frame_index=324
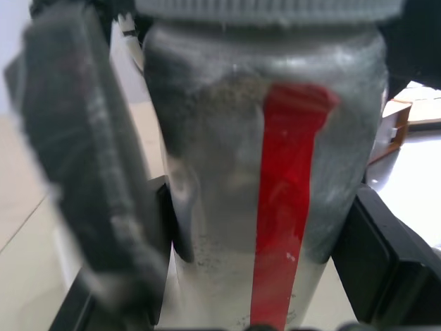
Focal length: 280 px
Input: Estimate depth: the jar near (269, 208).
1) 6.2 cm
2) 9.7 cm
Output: 1
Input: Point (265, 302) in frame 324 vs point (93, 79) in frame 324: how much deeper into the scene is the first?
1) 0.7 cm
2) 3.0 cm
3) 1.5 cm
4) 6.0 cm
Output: 2
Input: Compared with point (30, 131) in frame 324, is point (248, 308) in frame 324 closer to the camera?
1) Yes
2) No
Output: 2
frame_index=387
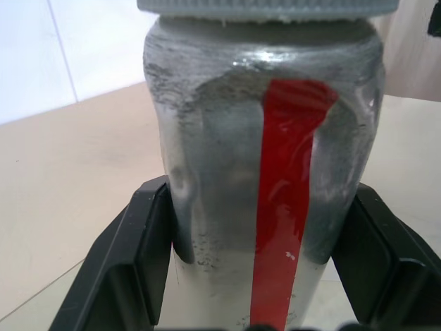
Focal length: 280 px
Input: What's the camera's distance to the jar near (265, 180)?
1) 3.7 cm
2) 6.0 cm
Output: 2
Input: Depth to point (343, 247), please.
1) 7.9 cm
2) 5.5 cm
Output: 1
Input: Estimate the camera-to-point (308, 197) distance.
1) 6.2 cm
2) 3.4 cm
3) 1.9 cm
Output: 1
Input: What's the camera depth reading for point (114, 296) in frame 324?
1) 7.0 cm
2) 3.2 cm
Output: 1
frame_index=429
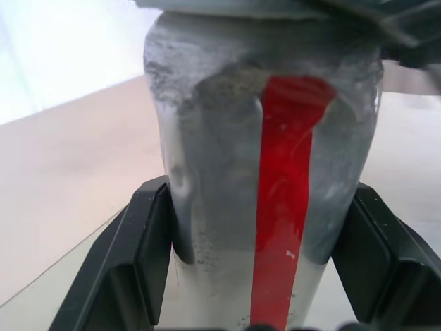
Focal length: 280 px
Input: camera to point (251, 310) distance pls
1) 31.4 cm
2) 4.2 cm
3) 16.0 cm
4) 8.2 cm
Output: 4
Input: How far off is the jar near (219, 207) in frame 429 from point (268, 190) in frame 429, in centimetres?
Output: 1.2 cm
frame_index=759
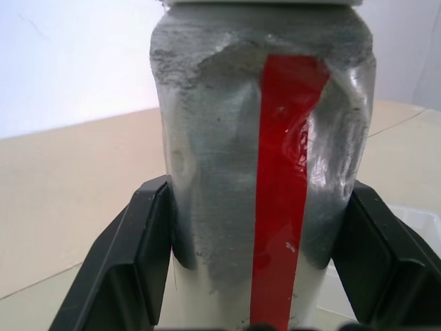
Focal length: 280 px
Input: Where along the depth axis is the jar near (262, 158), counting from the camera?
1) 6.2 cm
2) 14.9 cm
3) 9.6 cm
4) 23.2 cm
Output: 1
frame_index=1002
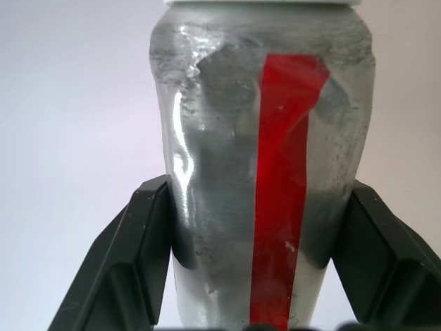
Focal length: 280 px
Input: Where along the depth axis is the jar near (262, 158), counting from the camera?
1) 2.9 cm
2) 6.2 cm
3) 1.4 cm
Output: 2
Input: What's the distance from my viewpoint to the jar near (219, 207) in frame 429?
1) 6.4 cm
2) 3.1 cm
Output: 1
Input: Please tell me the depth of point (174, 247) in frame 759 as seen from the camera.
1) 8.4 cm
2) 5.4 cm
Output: 1
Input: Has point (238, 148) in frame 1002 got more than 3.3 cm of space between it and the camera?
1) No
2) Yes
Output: 2
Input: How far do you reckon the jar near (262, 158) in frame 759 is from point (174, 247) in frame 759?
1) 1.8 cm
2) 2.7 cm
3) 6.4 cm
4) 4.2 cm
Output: 4
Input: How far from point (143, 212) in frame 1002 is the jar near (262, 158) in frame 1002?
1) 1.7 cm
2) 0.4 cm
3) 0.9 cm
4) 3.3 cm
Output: 4
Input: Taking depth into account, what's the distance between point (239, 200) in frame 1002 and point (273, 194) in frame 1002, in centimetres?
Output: 0.8 cm
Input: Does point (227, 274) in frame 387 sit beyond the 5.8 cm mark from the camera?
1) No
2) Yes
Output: 2
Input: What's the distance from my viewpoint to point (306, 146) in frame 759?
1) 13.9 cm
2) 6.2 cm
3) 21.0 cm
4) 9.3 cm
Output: 2
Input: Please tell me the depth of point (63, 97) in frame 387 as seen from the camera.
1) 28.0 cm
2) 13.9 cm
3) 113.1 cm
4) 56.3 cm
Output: 4
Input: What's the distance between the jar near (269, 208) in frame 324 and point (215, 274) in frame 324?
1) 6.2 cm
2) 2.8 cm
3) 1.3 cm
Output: 2
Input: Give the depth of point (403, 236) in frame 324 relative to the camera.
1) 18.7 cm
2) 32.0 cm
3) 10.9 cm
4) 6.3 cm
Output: 4
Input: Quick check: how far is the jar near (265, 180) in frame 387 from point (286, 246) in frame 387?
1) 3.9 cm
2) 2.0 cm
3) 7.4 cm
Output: 2
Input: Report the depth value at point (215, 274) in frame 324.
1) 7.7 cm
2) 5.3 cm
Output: 1
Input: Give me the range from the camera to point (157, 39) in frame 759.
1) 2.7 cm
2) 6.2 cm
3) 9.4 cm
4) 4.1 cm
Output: 2
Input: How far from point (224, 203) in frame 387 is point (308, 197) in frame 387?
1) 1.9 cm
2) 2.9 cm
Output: 1
